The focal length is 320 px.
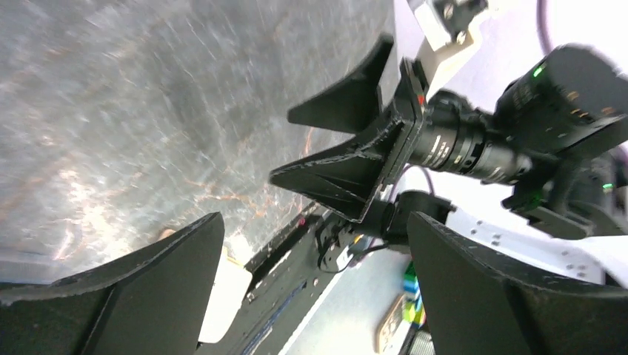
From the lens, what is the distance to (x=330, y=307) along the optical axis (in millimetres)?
516

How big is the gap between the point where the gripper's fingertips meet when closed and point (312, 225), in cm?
30.0

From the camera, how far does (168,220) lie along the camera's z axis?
0.27m

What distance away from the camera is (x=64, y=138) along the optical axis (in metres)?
0.20

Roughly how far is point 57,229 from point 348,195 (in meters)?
0.20

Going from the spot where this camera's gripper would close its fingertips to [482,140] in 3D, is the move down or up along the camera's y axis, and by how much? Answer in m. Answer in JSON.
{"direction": "up", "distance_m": 0.047}

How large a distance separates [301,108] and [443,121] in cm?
14.1

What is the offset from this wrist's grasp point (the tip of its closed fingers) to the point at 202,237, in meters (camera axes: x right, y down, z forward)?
(-0.042, 0.004, -0.029)

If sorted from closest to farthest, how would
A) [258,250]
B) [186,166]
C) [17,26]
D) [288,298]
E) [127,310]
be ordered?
[127,310], [17,26], [186,166], [258,250], [288,298]

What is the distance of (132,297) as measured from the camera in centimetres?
7.5

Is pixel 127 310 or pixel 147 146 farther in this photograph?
pixel 147 146

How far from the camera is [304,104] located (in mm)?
317

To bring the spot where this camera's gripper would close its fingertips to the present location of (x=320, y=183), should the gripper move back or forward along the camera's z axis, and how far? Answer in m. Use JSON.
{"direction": "forward", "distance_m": 0.099}

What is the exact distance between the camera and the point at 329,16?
42.2cm

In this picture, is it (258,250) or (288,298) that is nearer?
(258,250)

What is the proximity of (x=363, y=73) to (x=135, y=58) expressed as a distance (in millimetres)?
183

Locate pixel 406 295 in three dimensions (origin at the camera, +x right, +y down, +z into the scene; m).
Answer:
(0.229, 0.305, 0.837)

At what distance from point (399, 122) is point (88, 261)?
22.9cm

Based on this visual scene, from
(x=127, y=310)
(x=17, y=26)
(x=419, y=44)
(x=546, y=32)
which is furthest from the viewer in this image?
(x=419, y=44)

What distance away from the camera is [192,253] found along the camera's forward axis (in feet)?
0.36

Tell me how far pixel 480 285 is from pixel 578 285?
0.02 metres

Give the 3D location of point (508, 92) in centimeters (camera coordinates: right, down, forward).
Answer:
(13.2, -6.0, 22.2)

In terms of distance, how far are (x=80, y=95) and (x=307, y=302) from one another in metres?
0.36

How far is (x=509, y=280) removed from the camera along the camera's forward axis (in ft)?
0.23

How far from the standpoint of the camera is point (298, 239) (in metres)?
0.42

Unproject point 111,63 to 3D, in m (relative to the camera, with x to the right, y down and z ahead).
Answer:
(-0.142, -0.079, 0.217)

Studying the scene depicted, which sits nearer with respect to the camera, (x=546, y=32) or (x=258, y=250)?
(x=258, y=250)
